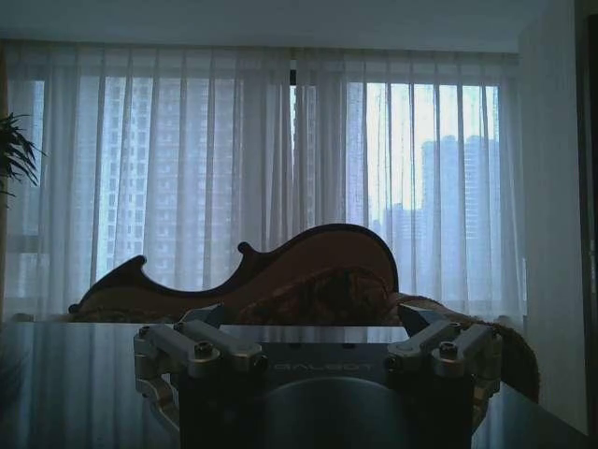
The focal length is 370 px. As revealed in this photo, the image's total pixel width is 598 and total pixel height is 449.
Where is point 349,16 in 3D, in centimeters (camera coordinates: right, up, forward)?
(31.1, 117.2, 201.8)

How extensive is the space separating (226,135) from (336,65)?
93.2 centimetres

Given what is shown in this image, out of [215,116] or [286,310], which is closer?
[286,310]

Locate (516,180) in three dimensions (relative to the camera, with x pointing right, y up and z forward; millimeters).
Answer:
(1574, 333, 2565)

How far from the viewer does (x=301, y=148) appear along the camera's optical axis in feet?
8.36

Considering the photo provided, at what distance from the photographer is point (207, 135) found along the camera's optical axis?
251.8cm

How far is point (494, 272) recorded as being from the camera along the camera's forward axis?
2525 millimetres

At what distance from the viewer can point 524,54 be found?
206.4cm

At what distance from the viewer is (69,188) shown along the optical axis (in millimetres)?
2472

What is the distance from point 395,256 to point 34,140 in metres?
2.60

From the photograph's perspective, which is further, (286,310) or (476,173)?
(476,173)

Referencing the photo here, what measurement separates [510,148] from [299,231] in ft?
5.32

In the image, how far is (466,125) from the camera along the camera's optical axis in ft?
8.47

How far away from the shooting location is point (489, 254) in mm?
2521

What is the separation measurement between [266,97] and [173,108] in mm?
652

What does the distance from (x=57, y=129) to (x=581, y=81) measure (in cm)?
305.6

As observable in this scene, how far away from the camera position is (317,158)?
256.1cm

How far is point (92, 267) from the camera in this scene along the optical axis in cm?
242.9

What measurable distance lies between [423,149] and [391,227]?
602 mm

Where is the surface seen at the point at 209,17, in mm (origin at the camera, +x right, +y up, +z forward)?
(-477, 1189, 2055)

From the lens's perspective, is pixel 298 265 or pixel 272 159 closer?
pixel 298 265
